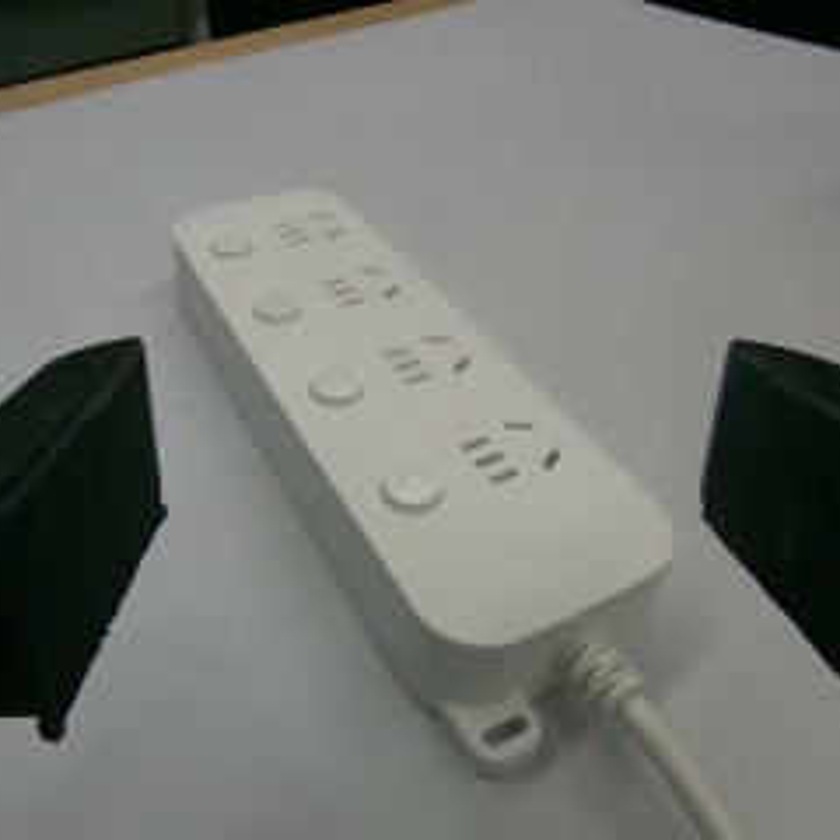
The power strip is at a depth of 0.174 m.
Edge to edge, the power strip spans 0.076 m.
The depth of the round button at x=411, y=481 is 0.185 m.
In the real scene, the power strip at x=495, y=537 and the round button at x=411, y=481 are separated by 0.025 m, point to point.
